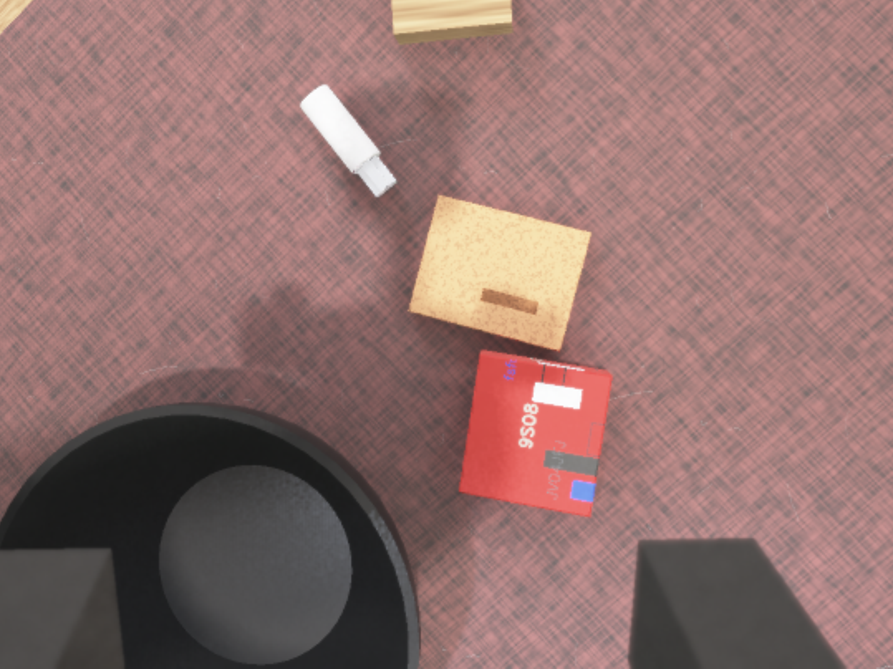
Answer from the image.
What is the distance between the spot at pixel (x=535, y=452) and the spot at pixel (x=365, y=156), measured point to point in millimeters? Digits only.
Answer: 151
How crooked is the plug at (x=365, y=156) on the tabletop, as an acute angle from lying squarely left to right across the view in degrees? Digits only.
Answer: 52
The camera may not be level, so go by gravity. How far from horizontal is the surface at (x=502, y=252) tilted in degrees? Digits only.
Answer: 0
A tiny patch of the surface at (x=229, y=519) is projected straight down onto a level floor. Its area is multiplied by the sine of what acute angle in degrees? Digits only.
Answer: 90
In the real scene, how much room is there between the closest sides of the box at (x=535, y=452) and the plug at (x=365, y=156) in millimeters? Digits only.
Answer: 85
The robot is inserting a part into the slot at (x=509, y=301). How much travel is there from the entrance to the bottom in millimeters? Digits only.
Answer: 6
